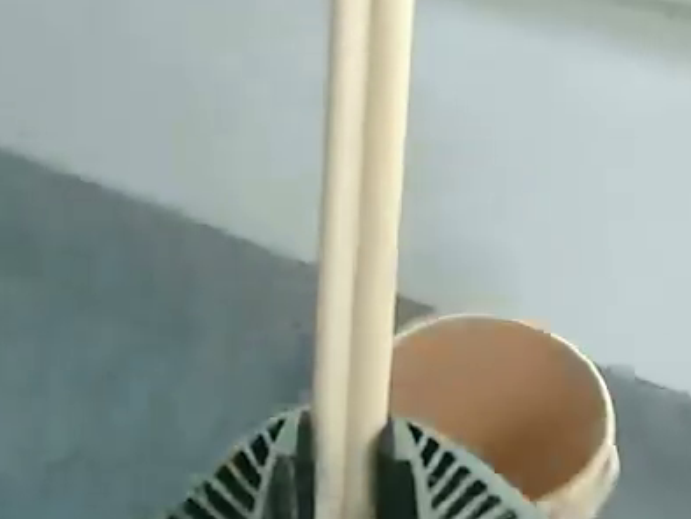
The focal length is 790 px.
Using depth, how far is point <106, 151> from point <46, 428>?
Answer: 26.2 cm
How much is the distance from point <190, 88> to point <179, 83>?
Answer: 0.9 cm
What's the range from the camera to point <179, 83>?
Answer: 57.2 cm
Tell me how far into the scene point <293, 383> sits, measured from the camera.
Answer: 48.3 cm
depth check: point <106, 151> vs point <46, 428>, which is farther
Answer: Point <106, 151>
Next, the distance between point <293, 383> and point <60, 339>.
Answer: 15.2 cm
Give me the range from the camera to point <190, 88>.
Answer: 56.9 cm
What's the z-distance of point <123, 462> from the camera?
Answer: 43.6 cm
